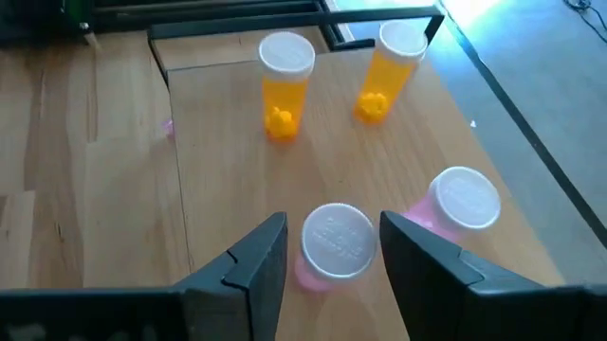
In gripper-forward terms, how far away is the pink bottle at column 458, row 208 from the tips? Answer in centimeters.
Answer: 0.9 centimeters
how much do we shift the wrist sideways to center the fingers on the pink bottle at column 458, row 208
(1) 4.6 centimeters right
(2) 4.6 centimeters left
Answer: 1
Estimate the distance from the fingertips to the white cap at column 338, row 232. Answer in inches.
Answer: 0.2 inches
